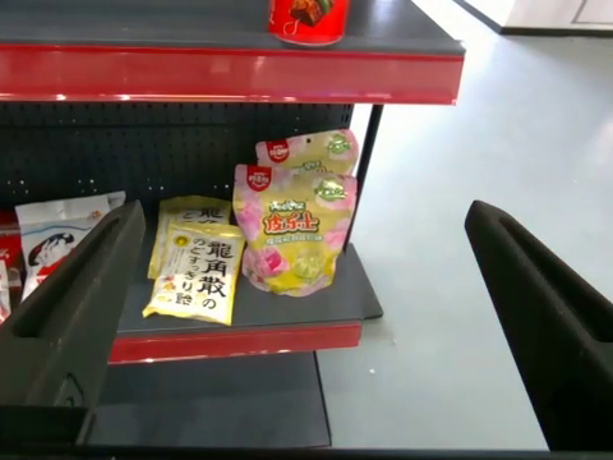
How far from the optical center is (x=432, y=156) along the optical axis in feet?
6.680

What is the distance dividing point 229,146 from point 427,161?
1.435 meters

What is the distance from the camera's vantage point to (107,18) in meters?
0.336

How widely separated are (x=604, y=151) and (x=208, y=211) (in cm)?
232.0

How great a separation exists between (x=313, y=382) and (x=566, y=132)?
2.098 metres

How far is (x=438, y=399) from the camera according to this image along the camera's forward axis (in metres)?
1.149

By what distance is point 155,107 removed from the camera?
69.0cm

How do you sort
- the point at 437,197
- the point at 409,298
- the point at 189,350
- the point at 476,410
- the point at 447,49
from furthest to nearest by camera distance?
the point at 437,197, the point at 409,298, the point at 476,410, the point at 189,350, the point at 447,49

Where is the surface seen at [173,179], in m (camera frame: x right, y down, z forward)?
(-0.251, -0.095, 0.777)

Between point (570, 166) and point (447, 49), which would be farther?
point (570, 166)

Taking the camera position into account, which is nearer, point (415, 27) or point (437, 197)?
point (415, 27)

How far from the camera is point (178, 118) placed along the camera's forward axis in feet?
2.322

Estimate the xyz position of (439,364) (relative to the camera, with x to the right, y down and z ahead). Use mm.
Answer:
(374, 381, 1226)

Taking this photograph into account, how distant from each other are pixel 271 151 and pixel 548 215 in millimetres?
1647

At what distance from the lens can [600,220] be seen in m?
1.904

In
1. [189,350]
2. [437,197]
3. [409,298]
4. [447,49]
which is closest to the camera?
[447,49]

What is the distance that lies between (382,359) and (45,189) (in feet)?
3.089

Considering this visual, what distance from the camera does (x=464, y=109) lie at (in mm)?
2384

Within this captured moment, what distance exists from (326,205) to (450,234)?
118.4 cm

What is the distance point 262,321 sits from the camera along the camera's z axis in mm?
649

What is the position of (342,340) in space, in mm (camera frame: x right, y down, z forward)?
(58, 179, 690)

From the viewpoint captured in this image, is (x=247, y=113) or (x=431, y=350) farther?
(x=431, y=350)

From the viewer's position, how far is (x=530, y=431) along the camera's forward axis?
113.5 centimetres
